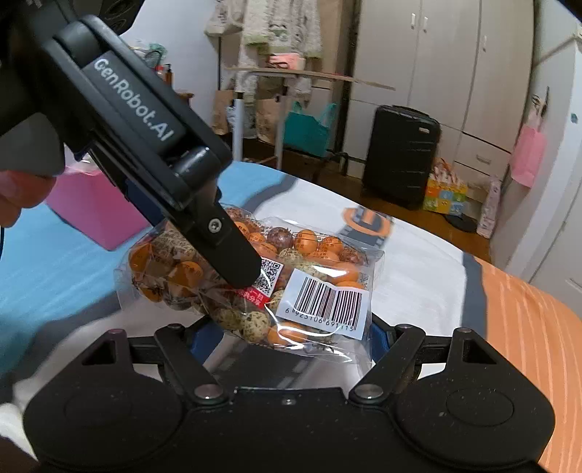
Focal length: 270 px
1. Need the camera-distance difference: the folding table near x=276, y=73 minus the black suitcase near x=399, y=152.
-488 mm
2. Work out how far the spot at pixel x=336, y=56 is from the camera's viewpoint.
1412 mm
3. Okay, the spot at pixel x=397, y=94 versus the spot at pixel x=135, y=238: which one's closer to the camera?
the spot at pixel x=135, y=238
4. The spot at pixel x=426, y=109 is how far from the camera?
1268 mm
